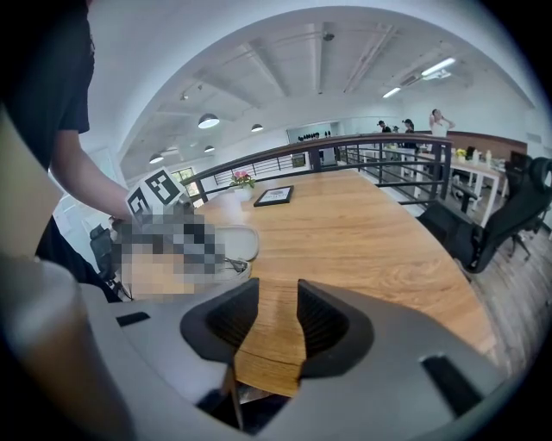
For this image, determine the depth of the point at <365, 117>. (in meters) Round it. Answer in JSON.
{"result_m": 4.02}
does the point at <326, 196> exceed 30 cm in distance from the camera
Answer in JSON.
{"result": true}
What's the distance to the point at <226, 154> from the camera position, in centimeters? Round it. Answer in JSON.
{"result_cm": 601}
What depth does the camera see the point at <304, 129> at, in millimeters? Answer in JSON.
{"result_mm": 5093}
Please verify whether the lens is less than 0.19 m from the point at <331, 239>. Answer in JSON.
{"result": false}
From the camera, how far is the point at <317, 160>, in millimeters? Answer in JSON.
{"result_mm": 947}
